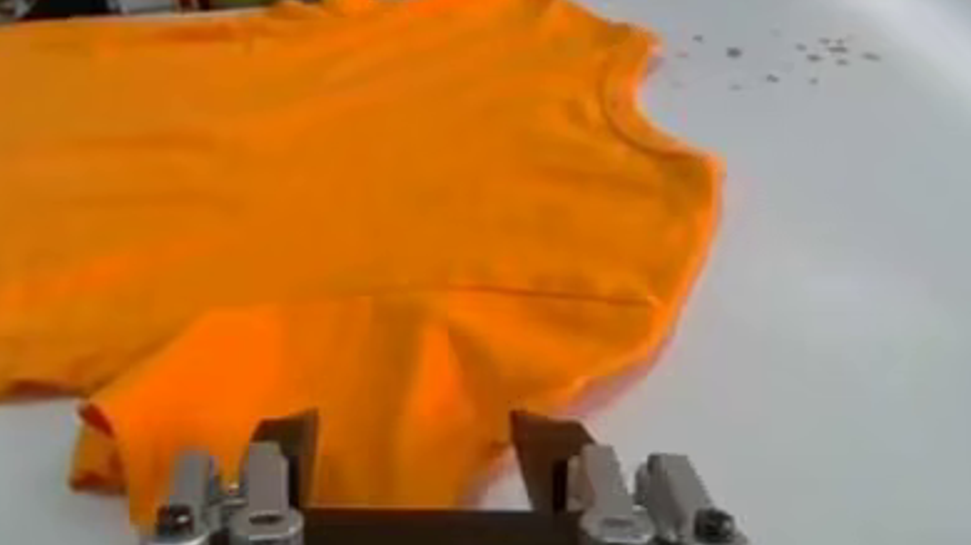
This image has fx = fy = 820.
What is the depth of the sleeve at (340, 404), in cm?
24.4
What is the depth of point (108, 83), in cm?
53.3
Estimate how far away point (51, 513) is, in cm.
23.0
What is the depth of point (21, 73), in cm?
56.4
